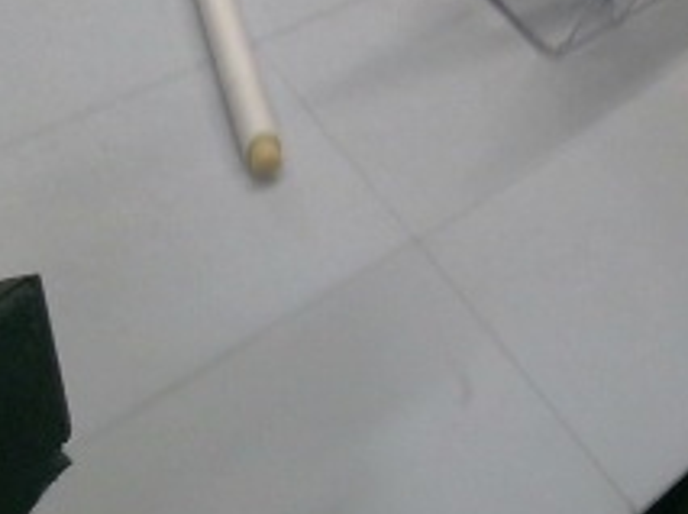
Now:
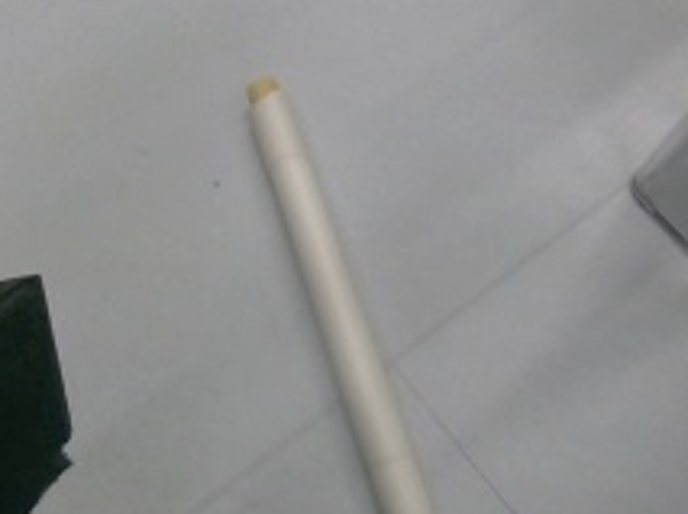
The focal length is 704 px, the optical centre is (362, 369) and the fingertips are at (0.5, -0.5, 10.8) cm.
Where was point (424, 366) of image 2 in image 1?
[281, 50]
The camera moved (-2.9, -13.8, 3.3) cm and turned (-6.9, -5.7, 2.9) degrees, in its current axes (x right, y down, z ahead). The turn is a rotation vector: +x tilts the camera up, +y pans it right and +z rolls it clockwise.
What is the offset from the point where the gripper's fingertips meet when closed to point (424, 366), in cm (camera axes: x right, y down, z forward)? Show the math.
Match in image 1: (281, 50)
Lens distortion: small
Corrected for the turn = (281, 50) rotated by (6.9, 5.7, -2.9) degrees = (329, -52)
Disparity in y = -52 - 366 = -418 px
Pixels from centre = -52 - 369 = -421 px
Depth = (focal length · move down - pixels from centre · move ahead) / disparity = (704 · (-13.8) - (-421) · 3.3) / (-418) = (-9715.2 - (-1389.3)) / (-418) = -8325.9 / (-418) = 19.9 cm
Right of the camera = (x - centre x) · depth / focal length = (424 - 362) · 19.9 / 704 = 1.8 cm
Down from the camera = (y - centre y) · depth / focal length = (366 - 369) · 19.9 / 704 = -0.1 cm
From the fingertips = (right, down, depth) - fingertips = (1.8, -0.1, 19.9) - (0.5, -0.5, 10.8) = (1.3, 0.4, 9.1) cm
Between the fingers? no
